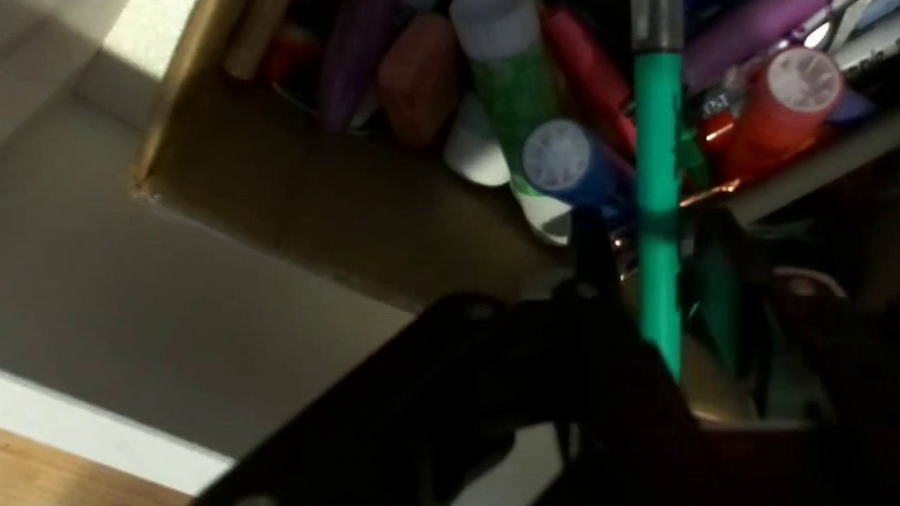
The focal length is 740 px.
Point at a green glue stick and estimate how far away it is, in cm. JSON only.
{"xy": [512, 84], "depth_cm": 17.5}
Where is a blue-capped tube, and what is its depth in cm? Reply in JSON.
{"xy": [563, 159], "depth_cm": 16.6}
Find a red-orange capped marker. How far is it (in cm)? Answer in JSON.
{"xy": [790, 99], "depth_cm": 17.5}
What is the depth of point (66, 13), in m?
0.170
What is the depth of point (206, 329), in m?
0.183
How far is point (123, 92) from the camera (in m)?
0.228
